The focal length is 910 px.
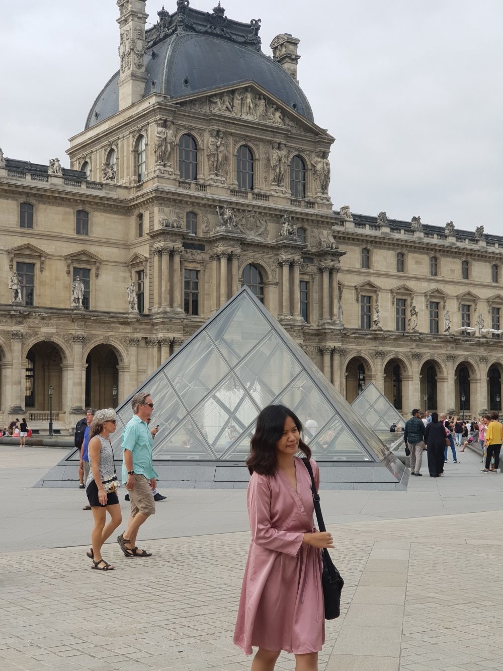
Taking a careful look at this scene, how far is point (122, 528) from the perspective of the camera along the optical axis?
12.9 metres

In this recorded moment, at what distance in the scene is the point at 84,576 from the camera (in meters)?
9.39

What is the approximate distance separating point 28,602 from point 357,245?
61189mm

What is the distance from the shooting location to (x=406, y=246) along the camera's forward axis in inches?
2781

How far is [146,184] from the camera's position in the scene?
179ft

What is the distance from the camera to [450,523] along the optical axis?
1337cm

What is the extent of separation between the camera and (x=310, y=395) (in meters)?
19.7

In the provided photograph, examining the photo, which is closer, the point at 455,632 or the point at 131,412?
the point at 455,632

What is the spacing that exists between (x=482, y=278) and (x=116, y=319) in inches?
1425

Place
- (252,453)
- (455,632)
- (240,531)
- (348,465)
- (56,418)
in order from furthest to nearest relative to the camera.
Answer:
(56,418) → (348,465) → (240,531) → (455,632) → (252,453)

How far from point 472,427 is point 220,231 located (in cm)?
1851

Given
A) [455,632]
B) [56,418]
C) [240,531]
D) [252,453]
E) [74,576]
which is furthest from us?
[56,418]

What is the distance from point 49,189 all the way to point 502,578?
47166 millimetres

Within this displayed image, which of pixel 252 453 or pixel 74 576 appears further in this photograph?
pixel 74 576

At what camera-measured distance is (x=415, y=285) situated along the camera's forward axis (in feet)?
233

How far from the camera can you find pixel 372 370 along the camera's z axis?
64.2 metres

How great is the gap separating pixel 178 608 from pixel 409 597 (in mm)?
2116

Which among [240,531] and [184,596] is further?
[240,531]

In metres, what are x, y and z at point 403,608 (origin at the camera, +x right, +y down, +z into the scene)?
(1.30, 2.35, 7.82)

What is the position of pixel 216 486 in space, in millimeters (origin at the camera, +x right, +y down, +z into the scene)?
(-719, 3095, 18703)

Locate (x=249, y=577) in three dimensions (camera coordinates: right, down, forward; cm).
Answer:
(-1, 135, 507)

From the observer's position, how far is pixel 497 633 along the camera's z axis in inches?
279

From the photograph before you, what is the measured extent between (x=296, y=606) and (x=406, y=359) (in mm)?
62409
